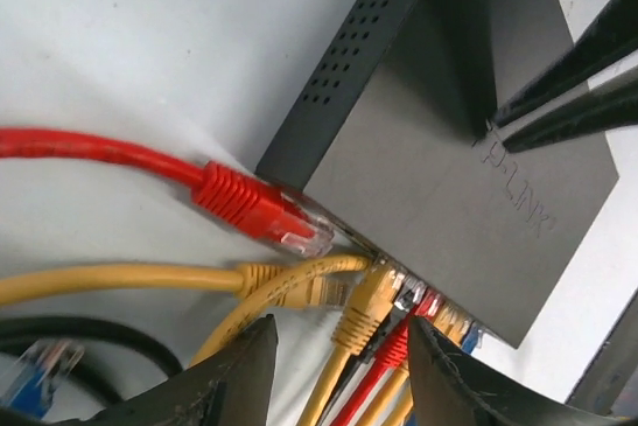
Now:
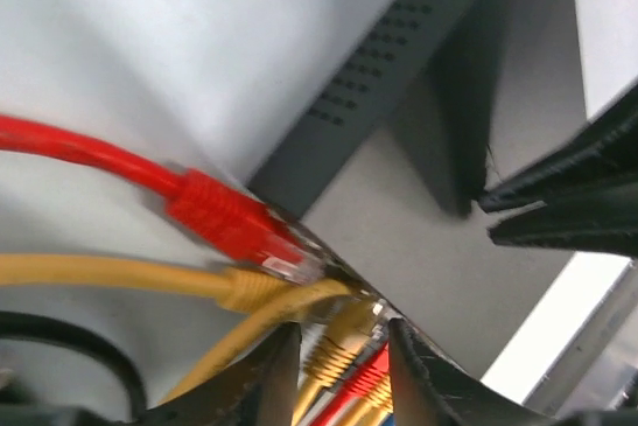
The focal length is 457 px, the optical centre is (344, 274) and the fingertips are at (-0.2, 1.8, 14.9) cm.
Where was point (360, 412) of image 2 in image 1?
[399, 384]
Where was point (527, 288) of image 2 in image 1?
[554, 251]
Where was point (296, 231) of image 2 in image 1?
[306, 209]
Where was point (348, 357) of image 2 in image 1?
[373, 325]
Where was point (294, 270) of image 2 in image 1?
[307, 244]
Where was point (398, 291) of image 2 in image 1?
[413, 253]
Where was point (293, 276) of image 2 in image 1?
[306, 249]
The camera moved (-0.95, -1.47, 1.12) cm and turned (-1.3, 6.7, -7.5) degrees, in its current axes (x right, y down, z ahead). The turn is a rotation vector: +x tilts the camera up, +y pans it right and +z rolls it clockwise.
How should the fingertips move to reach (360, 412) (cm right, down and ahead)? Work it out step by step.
In image 1: (399, 384)
Lens distortion: small
Without the rotation = (399, 384) rotated by (1.3, -6.7, 7.5) degrees = (331, 375)
Shift in y = 375 - 412 = -37 px
Pixels from centre = 375 - 274 = 101 px
Depth = (focal length × move down - pixels from centre × move ahead) / shift = (457 × (-1.47) - 101 × 1.12) / (-37) = (-671.79 - 113.12) / (-37) = -784.91 / (-37) = 21.2 cm
Right of the camera = (x - centre x) × depth / focal length = (360 - 344) × 21.2 / 457 = 0.7 cm
Down from the camera = (y - centre y) × depth / focal length = (412 - 274) × 21.2 / 457 = 6.4 cm
Offset = (right, down, depth) - fingertips = (0.7, 6.4, 21.2) - (-0.2, 1.8, 14.9) = (0.9, 4.6, 6.3) cm
If I closed now, would that point be between the fingertips? no
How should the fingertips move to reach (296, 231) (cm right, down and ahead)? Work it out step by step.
In image 1: (306, 209)
Lens distortion: small
Without the rotation = (306, 209) rotated by (1.3, -6.7, 7.5) degrees = (261, 189)
Shift in y = 189 - 231 = -42 px
Pixels from centre = 189 - 274 = -85 px
Depth = (focal length × move down - pixels from centre × move ahead) / shift = (457 × (-1.47) - (-85) × 1.12) / (-42) = (-671.79 - (-95.2)) / (-42) = -576.59 / (-42) = 13.7 cm
Right of the camera = (x - centre x) × depth / focal length = (296 - 344) × 13.7 / 457 = -1.4 cm
Down from the camera = (y - centre y) × depth / focal length = (231 - 274) × 13.7 / 457 = -1.3 cm
Offset = (right, down, depth) - fingertips = (-1.4, -1.3, 13.7) - (-0.2, 1.8, 14.9) = (-1.2, -3.1, -1.2) cm
If I closed now, would that point be between the fingertips? no
